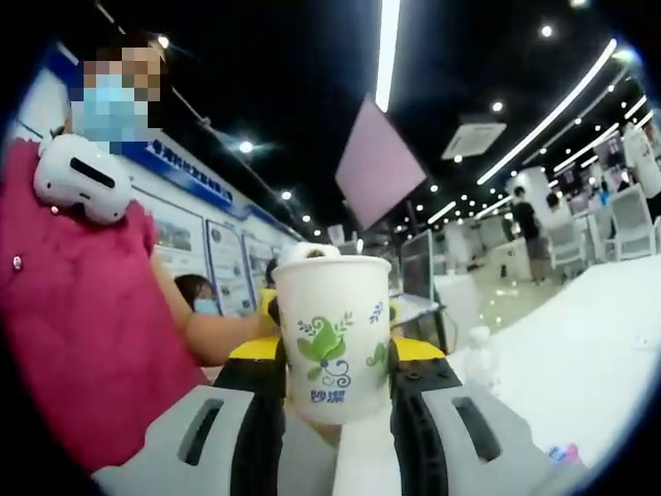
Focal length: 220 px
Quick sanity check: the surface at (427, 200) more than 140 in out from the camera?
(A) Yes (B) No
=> (A) Yes
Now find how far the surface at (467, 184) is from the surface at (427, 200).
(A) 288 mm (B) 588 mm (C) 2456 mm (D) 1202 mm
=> (D) 1202 mm
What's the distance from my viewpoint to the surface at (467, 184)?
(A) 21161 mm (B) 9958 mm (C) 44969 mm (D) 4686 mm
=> (D) 4686 mm
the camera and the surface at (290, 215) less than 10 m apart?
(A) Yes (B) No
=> (A) Yes
